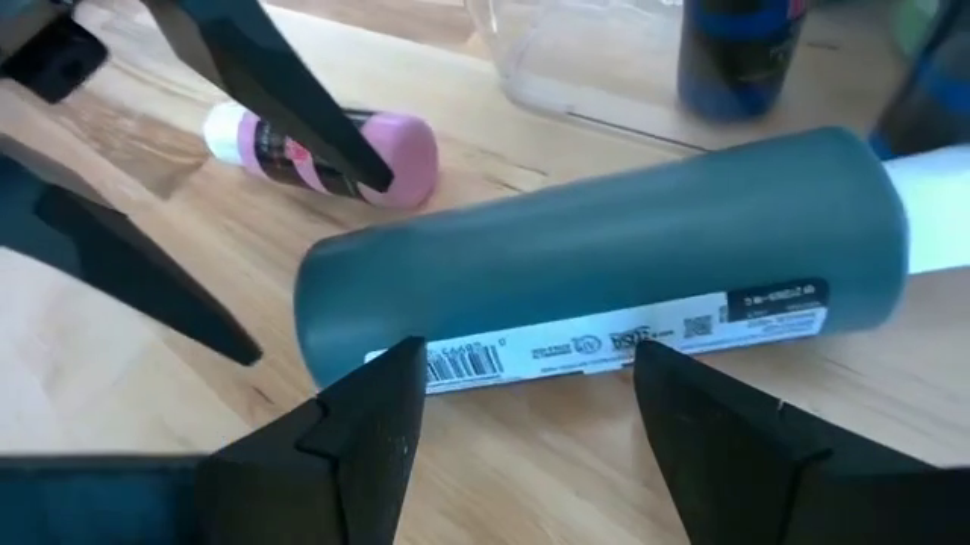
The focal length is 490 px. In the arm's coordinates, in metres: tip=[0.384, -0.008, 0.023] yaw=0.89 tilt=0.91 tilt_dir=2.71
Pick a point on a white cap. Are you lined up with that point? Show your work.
White cap: pixel (931, 174)
Spot straight below the gripper: (538, 366)
Error right in the image ≈ 0.088 m
Error up in the image ≈ 0.034 m
Image right, in the arm's axes = (cos(yaw), sin(yaw)) = (cos(0.89), sin(0.89)) = (0.629, 0.777)
Image up, in the arm's axes = (-sin(yaw), cos(yaw)) = (-0.777, 0.629)
Move = error right * image right + error up * image up = 0.088 * (0.629, 0.777) + 0.034 * (-0.777, 0.629) = (0.029, 0.090) m
Target = tip + move = (0.384, -0.008) + (0.029, 0.090) = (0.413, 0.082) m
Distance to move = sqrt(0.029^2 + 0.090^2) = 0.095 m
Lined up (within 0.02 m)? 0.095 >= 0.02, so no
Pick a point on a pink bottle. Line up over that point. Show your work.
Pink bottle: pixel (247, 144)
Spot straight below the gripper: (538, 366)
Error right in the image ≈ -0.110 m
Error up in the image ≈ 0.100 m
Image right, in the arm's axes = (cos(yaw), sin(yaw)) = (cos(0.89), sin(0.89)) = (0.629, 0.777)
Image up, in the arm's axes = (-sin(yaw), cos(yaw)) = (-0.777, 0.629)
Move = error right * image right + error up * image up = -0.110 * (0.629, 0.777) + 0.100 * (-0.777, 0.629) = (-0.147, -0.023) m
Target = tip + move = (0.384, -0.008) + (-0.147, -0.023) = (0.237, -0.031) m
Distance to move = sqrt((-0.147)^2 + (-0.023)^2) = 0.149 m
Already lined up (within 0.02 m)? 0.149 >= 0.02, so no
